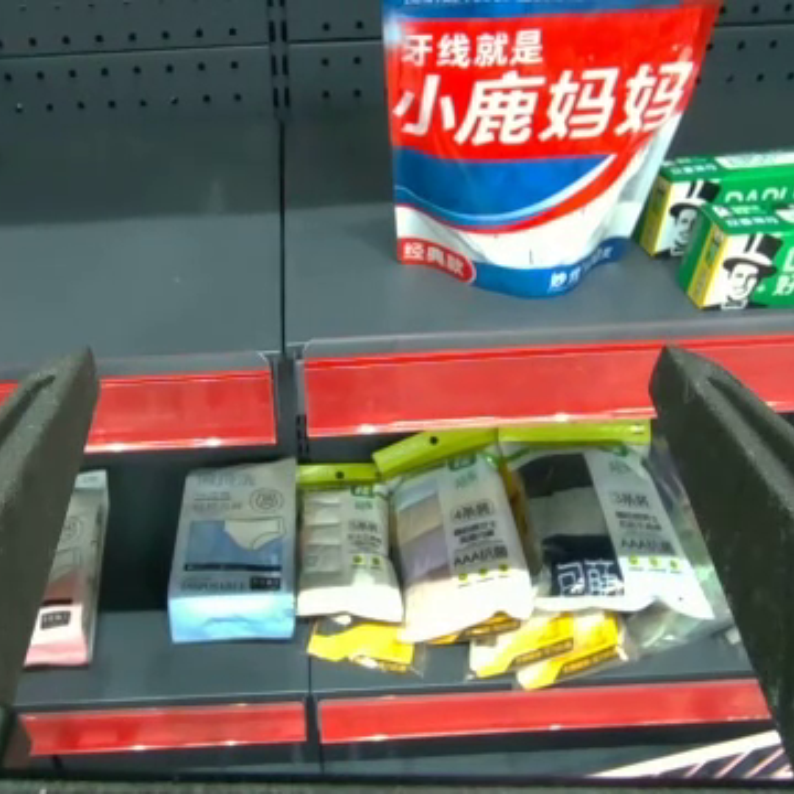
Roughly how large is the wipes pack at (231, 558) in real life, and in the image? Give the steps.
Physical size ≈ 17.7 cm
Edges: (231, 639), (233, 469)
Apparent size = sqrt((233 - 231)^2 + (639 - 469)^2) = 170 px
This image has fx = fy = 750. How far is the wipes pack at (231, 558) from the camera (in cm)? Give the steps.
Distance = focal length * physical size / apparent size = 750 * 17.7 / 170 = 78.1 cm
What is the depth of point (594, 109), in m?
0.335
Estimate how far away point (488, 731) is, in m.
0.687
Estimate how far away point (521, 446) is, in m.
0.757
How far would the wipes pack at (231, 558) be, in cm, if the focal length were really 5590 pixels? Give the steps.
Distance = focal length * physical size / apparent size = 5590 * 17.7 / 170 = 582.0 cm
